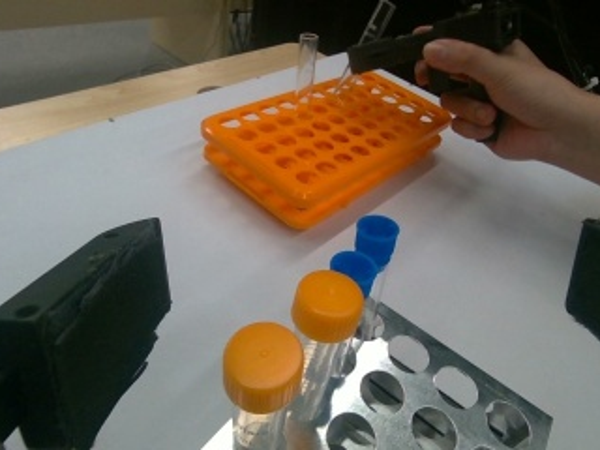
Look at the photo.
### With y measured downward from the top of the image, whose center has the higher y number, the orange screw cap near (261, 357) or the blue cap near (349, 263)?
the orange screw cap

### If you cropped rows off the top of the photo one at a time, which of the blue cap near (349, 263) or the orange screw cap near (261, 357) would disappear first?
the blue cap

